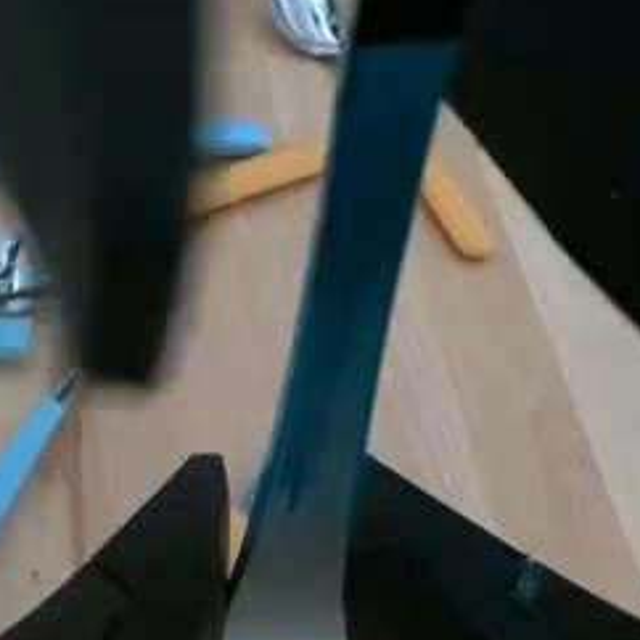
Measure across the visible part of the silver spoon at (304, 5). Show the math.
True size ≈ 3.2 cm
Endpoints: (271, 12), (336, 0)
Apparent size = √((336 - 271)² + (12 - 0)²) = 66 px
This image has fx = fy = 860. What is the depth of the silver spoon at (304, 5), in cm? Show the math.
Depth = focal length · true size / apparent size = 860 · 3.2 / 66 = 41.7 cm
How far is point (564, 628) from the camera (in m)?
0.06
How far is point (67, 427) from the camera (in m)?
0.29
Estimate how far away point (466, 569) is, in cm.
7.3
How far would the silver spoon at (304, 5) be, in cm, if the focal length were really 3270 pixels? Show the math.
Depth = focal length · true size / apparent size = 3270 · 3.2 / 66 = 158.5 cm
